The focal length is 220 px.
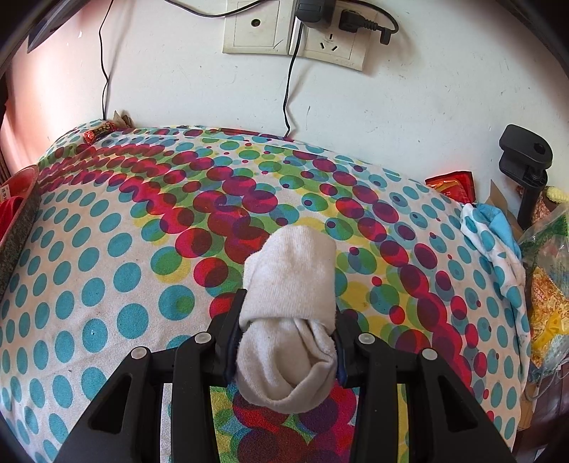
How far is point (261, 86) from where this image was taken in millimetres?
220

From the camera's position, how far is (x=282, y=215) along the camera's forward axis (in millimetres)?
178

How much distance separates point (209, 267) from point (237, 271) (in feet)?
0.063

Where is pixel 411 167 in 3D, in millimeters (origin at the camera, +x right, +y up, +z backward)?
(173, 101, -247)

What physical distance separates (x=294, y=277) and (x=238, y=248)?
76 millimetres

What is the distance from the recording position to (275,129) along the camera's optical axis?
0.863 feet

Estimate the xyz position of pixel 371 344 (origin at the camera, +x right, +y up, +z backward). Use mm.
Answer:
(33, -39, -72)

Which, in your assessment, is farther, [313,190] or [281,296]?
[313,190]

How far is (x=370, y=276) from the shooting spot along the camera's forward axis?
5.87 inches

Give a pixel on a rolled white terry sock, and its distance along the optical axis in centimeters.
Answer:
(292, 303), 7.9 centimeters

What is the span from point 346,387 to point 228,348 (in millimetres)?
45

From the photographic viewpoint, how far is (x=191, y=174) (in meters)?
0.203

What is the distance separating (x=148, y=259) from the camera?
136mm

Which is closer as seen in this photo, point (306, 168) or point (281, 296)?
point (281, 296)

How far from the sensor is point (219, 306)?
12.3 cm

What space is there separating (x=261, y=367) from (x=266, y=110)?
278 millimetres

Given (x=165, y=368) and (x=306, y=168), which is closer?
(x=165, y=368)

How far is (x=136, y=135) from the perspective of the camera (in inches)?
10.27
